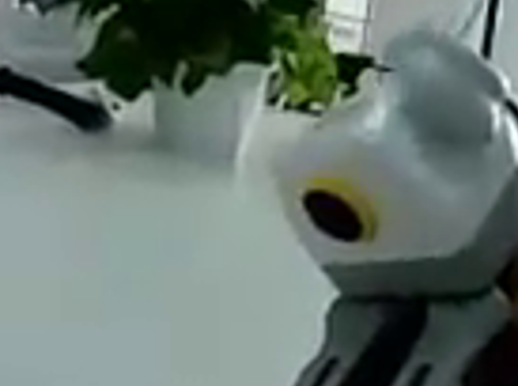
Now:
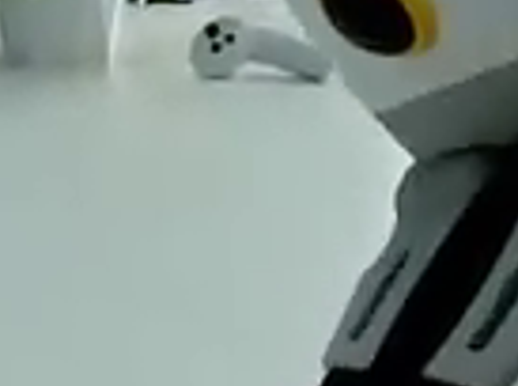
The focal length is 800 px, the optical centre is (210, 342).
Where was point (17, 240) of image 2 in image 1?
[142, 276]
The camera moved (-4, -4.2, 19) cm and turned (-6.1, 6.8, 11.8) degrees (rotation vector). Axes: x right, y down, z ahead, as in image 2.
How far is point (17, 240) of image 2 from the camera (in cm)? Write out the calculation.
Same point in image 1: (142, 276)
Lens distortion: too large to triangulate
Depth ≈ 35.7 cm
